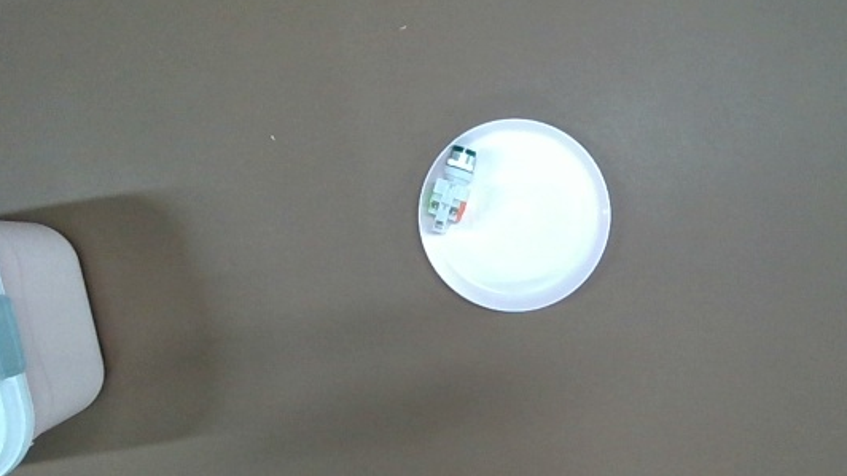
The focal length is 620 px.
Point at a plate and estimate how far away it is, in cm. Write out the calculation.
Location: (527, 241)
Opposite edges: (419, 215), (610, 215)
Apparent span = 610 - 419 = 191 px
True span ≈ 18.4 cm
Distance from the camera = focal length × true span / apparent span = 620 × 18.4 / 191 = 59.7 cm
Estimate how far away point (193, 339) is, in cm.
62.5
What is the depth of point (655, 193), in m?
0.60
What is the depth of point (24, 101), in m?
0.61
